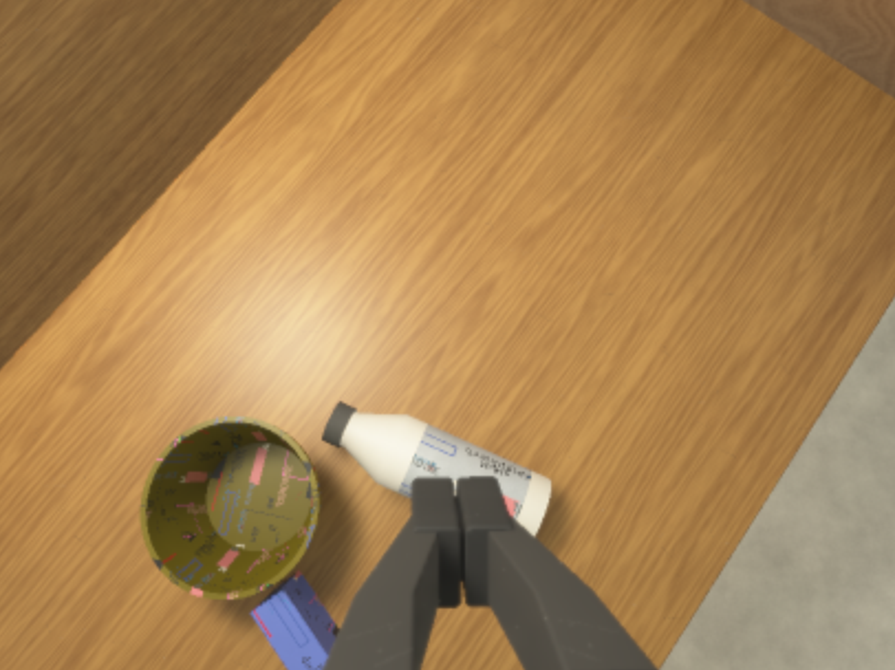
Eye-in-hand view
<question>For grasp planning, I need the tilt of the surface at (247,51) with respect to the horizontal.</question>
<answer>90 deg.</answer>
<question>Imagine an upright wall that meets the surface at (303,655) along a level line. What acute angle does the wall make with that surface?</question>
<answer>90 deg.</answer>
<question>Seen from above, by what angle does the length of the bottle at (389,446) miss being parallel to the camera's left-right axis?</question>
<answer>24 deg.</answer>
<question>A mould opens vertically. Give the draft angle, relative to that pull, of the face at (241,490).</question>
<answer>90 deg.</answer>
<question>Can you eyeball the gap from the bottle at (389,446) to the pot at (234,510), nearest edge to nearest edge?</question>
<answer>0.014 m.</answer>
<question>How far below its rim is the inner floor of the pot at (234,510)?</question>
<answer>0.073 m.</answer>
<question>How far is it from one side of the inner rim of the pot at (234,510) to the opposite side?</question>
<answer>0.101 m.</answer>
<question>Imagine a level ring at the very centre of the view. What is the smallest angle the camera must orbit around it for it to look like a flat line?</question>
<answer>80 deg.</answer>
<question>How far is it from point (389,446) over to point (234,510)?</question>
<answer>0.131 m.</answer>
